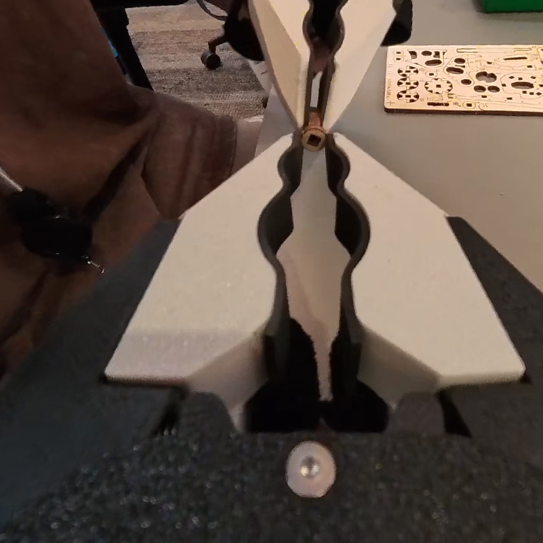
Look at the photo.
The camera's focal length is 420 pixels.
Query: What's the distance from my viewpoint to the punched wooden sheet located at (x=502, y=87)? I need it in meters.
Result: About 0.278 meters.
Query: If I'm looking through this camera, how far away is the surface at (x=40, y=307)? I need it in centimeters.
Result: About 24.8 centimeters.
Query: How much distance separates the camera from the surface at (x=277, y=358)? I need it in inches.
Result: About 3.4 inches.
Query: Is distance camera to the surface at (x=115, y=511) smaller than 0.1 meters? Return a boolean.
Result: True
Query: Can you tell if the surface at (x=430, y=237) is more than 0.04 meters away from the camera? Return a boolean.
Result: True
